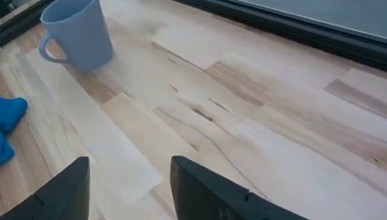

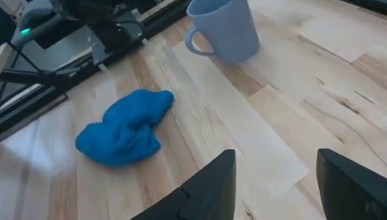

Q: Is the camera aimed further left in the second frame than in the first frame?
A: yes
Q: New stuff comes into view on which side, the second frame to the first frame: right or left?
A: right
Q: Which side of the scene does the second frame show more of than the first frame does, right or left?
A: left
